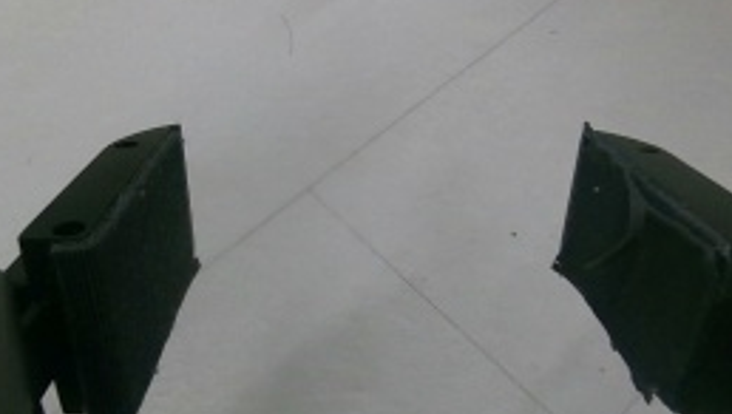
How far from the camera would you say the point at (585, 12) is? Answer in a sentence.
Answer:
In camera coordinates, the point at (585, 12) has a depth of 200mm.
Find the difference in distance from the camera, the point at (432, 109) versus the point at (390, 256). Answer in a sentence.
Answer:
The distance from the camera to the point at (432, 109) exceeds that to the point at (390, 256) by 25mm.
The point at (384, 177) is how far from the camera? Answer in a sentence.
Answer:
The estimated depth of the point at (384, 177) from the camera is 166mm.
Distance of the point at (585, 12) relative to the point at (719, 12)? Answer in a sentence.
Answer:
As the crow flies, the point at (719, 12) to the point at (585, 12) is 41mm.
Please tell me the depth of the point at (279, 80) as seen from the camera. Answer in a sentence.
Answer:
Relative to the camera, the point at (279, 80) sits at a depth of 185mm.
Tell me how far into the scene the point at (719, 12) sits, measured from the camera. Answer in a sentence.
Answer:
The z-distance from the camera to the point at (719, 12) is 199mm.
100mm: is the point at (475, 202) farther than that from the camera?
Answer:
Yes.
